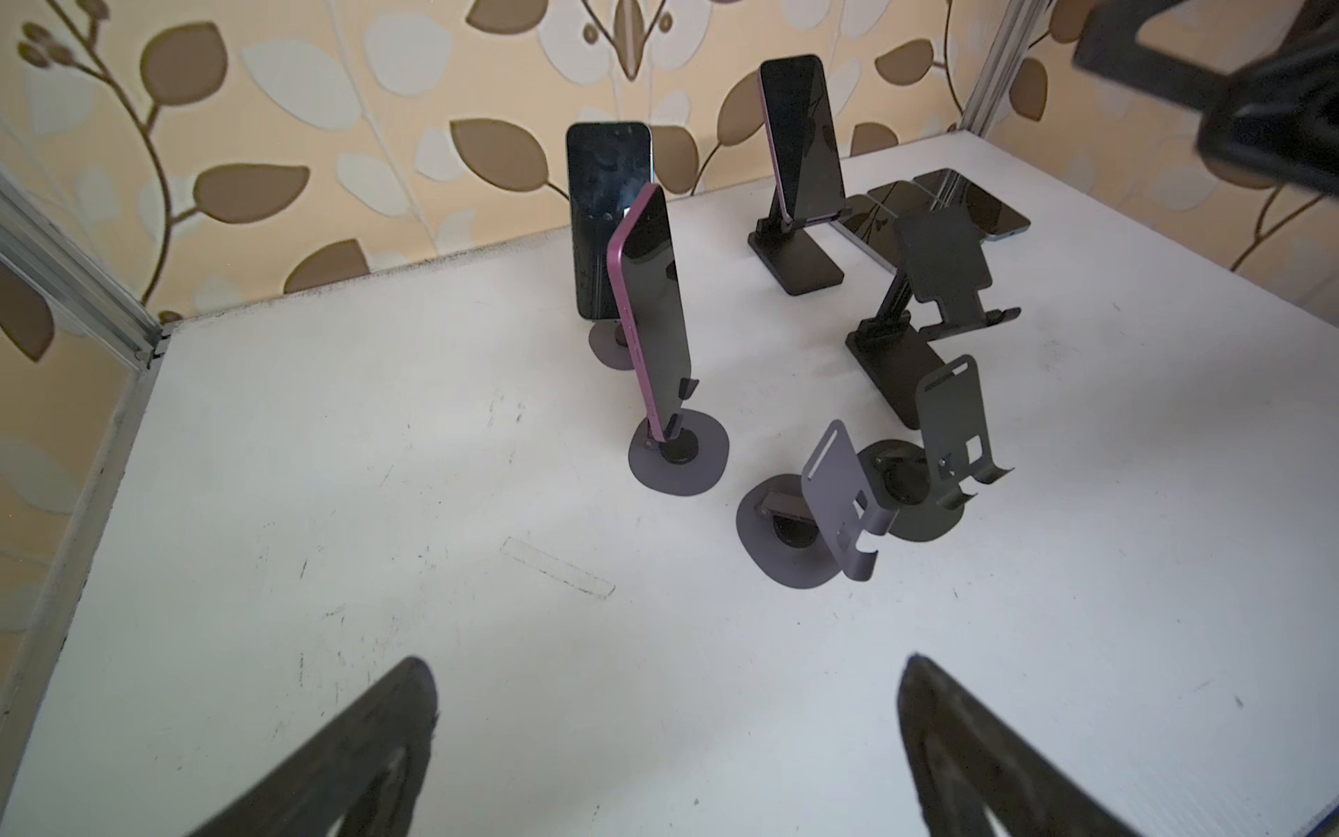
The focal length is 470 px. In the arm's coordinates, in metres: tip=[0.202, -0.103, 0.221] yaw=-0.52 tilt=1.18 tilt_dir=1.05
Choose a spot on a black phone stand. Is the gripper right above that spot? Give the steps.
Black phone stand: pixel (676, 466)
Going straight down, the gripper lands at: (664, 793)
Gap right in the picture ~ 0.012 m
Gap up in the picture ~ 0.200 m
Picture right, in the arm's axes = (cos(yaw), sin(yaw)) = (cos(-0.52), sin(-0.52)) = (0.868, -0.497)
Picture up, in the arm's axes = (-sin(yaw), cos(yaw)) = (0.497, 0.868)
Move = gap right * picture right + gap up * picture up = 0.012 * (0.868, -0.497) + 0.200 * (0.497, 0.868) = (0.110, 0.168) m
Goal = tip + move = (0.202, -0.103) + (0.110, 0.168) = (0.312, 0.065) m
Distance to move = sqrt(0.110**2 + 0.168**2) = 0.201 m
Lined up (within 0.02 m)? 0.201 >= 0.02, so no
